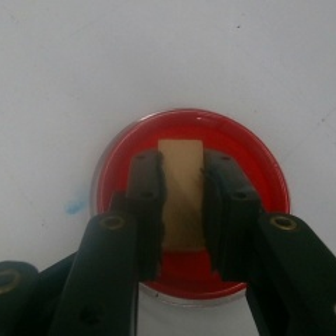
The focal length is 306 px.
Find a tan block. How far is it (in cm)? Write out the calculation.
Position in the image: (181, 184)
Edge pixels: (180, 140), (182, 252)
Size in the image = √((182 - 180)² + (252 - 140)²) = 112 px
True size ≈ 3.7 cm
Distance = focal length · true size / size in the image = 306 · 3.7 / 112 = 10.1 cm
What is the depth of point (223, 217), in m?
0.08
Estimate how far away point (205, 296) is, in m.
0.11
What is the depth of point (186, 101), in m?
0.15
